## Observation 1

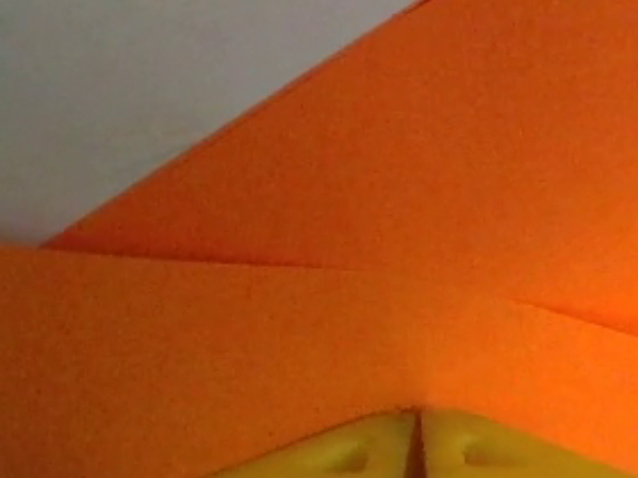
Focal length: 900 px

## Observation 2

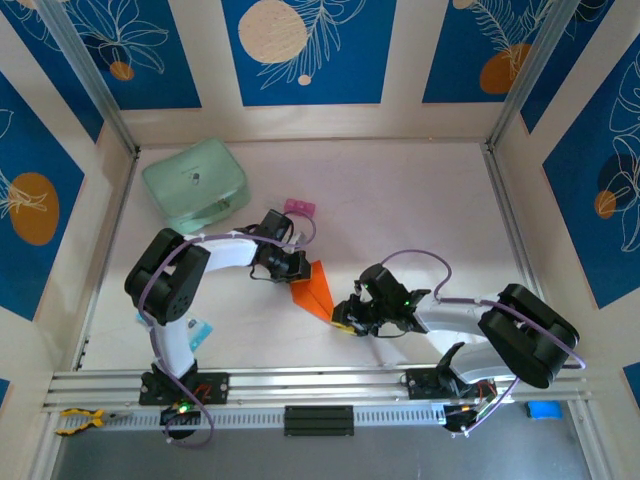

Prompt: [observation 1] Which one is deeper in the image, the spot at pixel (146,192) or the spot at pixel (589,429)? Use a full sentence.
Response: Measured from the camera, the farther of the spot at pixel (589,429) and the spot at pixel (146,192) is the spot at pixel (589,429).

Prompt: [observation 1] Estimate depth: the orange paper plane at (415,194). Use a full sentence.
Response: By my estimate, the orange paper plane at (415,194) is 0.078 m from the camera.

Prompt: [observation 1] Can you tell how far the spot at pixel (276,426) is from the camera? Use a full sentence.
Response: The distance from the camera to the spot at pixel (276,426) is 0.078 m.

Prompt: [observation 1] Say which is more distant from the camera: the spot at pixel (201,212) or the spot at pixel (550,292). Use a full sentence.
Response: Between the spot at pixel (550,292) and the spot at pixel (201,212), the one that lies farther from the camera is the spot at pixel (550,292).

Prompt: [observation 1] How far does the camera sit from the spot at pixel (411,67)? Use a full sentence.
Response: Measured from the camera, the spot at pixel (411,67) is 0.074 m away.

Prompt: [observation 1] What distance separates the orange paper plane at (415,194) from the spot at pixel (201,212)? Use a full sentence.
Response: The orange paper plane at (415,194) and the spot at pixel (201,212) are 0.020 m apart.

